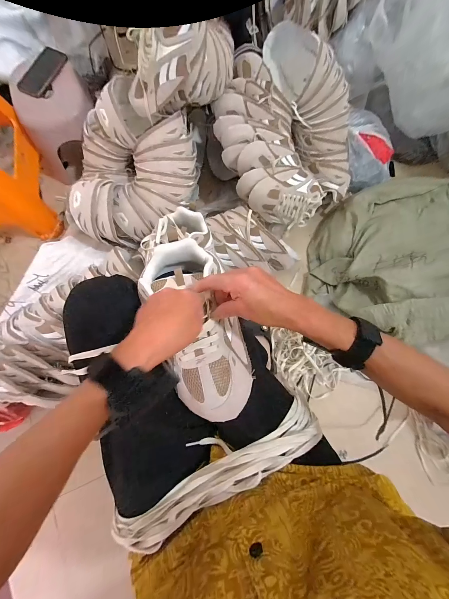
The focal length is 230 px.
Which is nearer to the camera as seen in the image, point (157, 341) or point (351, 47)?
point (157, 341)

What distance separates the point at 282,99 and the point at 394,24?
47.9cm

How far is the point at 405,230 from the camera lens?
2.334 feet

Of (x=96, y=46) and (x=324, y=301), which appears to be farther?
(x=96, y=46)

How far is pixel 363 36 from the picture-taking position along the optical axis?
2.477 feet

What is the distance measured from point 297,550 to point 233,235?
575 mm

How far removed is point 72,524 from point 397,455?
3.010 ft

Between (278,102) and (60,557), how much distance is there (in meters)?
1.283

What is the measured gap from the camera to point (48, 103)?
729mm

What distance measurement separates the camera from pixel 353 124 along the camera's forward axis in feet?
2.462

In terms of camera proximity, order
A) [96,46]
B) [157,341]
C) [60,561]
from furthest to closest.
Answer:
[96,46], [60,561], [157,341]

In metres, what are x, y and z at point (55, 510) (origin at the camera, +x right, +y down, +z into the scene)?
(-0.433, 0.542, 0.603)

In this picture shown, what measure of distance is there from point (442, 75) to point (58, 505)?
1.551 meters

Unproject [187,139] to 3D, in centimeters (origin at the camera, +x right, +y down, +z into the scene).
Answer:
(-9.6, -41.3, 60.7)

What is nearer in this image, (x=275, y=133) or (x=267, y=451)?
(x=267, y=451)

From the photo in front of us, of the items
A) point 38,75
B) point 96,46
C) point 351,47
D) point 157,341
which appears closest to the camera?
point 157,341

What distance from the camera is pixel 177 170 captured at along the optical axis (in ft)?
2.029

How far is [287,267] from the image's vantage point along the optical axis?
2.238ft

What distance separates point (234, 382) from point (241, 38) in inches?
43.47

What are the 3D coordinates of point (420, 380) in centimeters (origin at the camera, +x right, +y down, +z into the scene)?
(19.6, 8.0, 23.5)

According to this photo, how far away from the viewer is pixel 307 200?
658 mm

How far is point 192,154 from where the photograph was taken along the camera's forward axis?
641mm

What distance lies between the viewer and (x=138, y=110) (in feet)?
1.938
